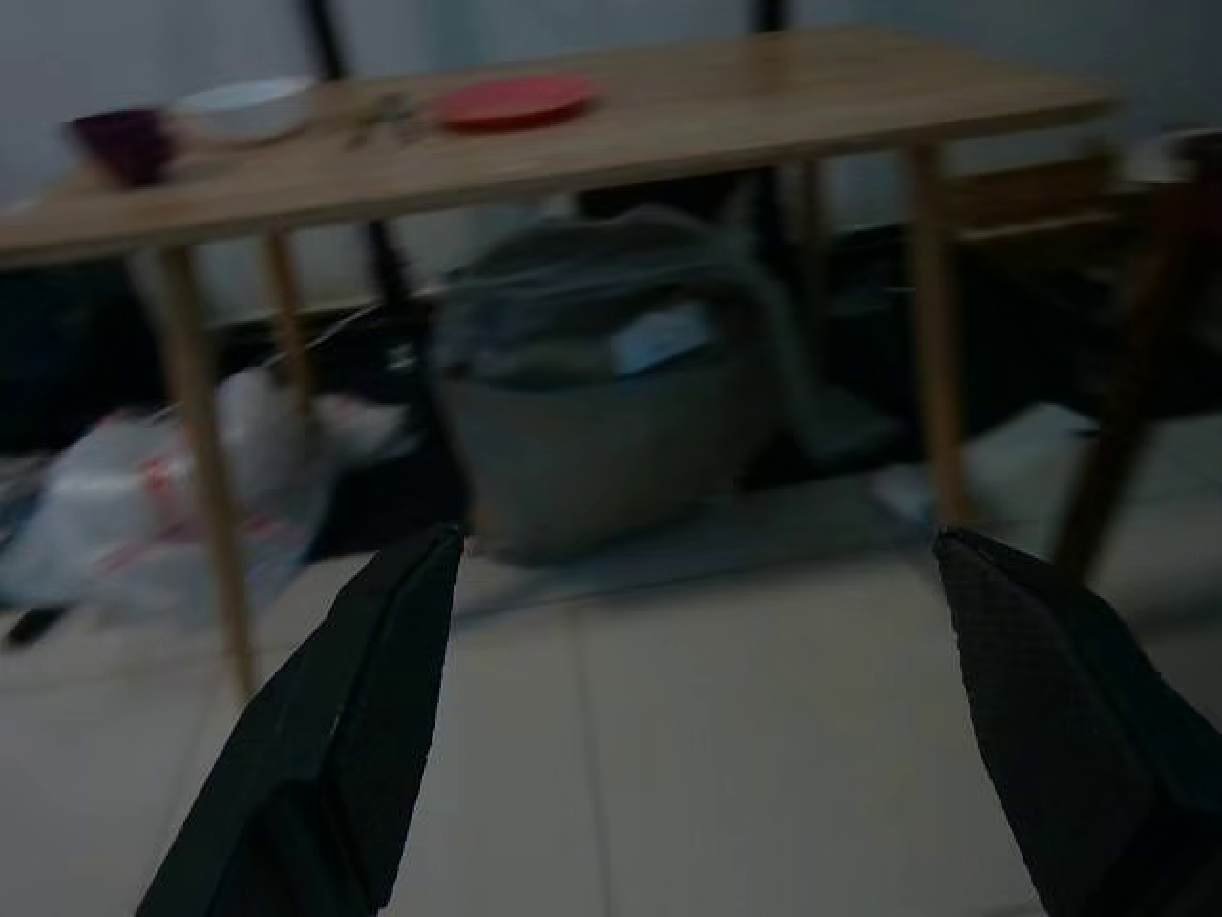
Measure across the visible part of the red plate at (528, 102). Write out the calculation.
Physical size ≈ 18.8 cm
Opposite edges: (430, 113), (596, 96)
Size in the image = √((596 - 430)² + (113 - 96)²) = 167 px
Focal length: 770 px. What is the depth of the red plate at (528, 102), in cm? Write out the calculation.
Depth = focal length × physical size / size in the image = 770 × 18.8 / 167 = 86.7 cm
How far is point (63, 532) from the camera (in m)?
1.14
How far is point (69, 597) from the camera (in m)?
1.14
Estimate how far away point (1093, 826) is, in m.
0.07
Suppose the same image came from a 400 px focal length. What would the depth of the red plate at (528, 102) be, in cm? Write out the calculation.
Depth = focal length × physical size / size in the image = 400 × 18.8 / 167 = 45.0 cm
